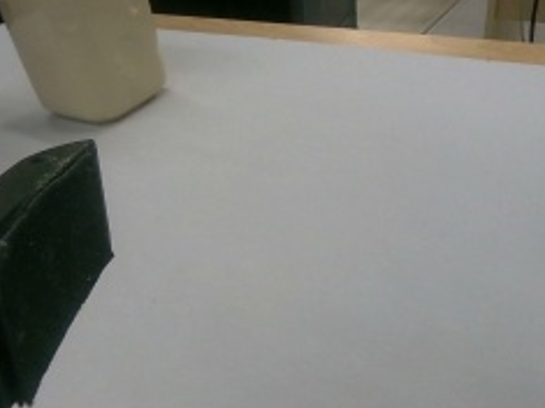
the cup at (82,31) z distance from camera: 33.2 cm
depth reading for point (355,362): 19.0 cm
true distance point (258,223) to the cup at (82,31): 18.5 cm
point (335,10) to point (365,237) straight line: 196.1 cm
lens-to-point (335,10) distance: 201.6 cm
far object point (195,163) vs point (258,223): Point (195,163)
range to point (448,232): 23.8 cm
